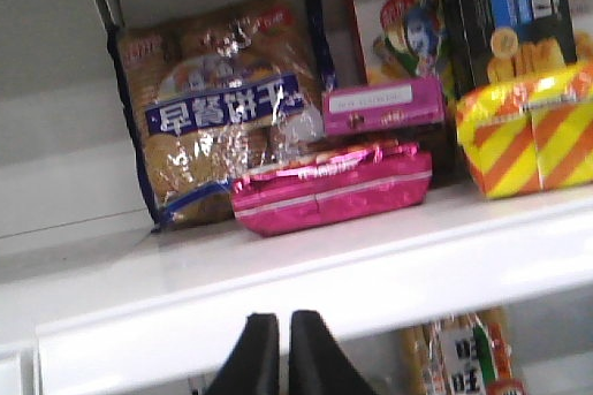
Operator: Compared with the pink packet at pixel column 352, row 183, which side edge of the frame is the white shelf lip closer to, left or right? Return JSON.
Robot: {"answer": "right"}
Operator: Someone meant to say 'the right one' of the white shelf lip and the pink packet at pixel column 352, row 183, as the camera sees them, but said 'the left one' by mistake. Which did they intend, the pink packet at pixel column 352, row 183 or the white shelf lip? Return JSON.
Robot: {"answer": "the white shelf lip"}
